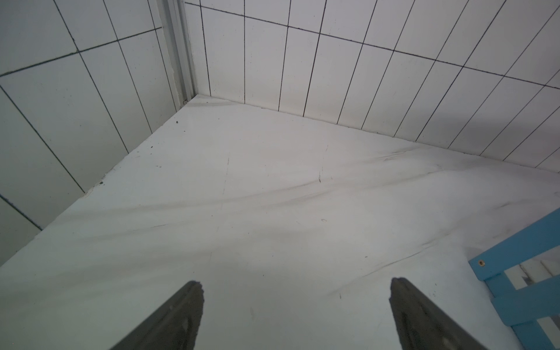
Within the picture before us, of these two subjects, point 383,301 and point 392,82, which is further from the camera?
point 392,82

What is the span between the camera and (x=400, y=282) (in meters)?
0.09

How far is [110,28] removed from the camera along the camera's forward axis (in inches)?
10.00

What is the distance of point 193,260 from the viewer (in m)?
0.18

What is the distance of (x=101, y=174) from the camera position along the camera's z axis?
0.27 meters

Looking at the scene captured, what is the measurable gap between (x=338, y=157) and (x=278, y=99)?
0.18 metres

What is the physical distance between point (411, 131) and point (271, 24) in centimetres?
34.4

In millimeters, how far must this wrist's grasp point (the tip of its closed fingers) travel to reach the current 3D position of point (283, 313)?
92

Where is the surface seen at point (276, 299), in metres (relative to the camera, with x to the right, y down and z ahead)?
(-0.008, 0.103, 0.171)

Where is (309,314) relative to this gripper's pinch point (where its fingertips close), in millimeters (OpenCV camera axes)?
(21, 62, 73)

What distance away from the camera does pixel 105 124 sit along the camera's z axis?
268mm

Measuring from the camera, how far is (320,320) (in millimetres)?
167

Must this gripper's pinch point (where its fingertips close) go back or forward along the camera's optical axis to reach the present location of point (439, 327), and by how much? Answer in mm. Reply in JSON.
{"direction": "back", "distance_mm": 31}

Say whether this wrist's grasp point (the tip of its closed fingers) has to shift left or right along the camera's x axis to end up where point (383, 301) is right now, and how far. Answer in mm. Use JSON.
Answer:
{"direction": "right", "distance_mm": 93}

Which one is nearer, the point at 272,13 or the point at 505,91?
the point at 272,13

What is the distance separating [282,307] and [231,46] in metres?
0.40

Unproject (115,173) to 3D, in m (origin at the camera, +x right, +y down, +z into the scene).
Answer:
(-0.206, 0.000, 0.238)

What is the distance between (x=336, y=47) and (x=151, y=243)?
1.258 feet

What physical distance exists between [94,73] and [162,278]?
9.98 inches

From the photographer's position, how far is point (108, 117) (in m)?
0.27

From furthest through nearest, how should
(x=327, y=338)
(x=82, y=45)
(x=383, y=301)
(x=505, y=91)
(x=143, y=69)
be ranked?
(x=505, y=91)
(x=143, y=69)
(x=82, y=45)
(x=383, y=301)
(x=327, y=338)

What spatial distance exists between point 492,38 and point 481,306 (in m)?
0.37

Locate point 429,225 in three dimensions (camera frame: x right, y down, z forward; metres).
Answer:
(0.191, 0.063, 0.260)

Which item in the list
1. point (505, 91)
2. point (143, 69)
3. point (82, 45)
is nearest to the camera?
point (82, 45)

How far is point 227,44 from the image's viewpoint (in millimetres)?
367

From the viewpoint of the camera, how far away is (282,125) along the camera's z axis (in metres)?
0.37

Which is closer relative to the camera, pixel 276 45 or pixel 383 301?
pixel 383 301
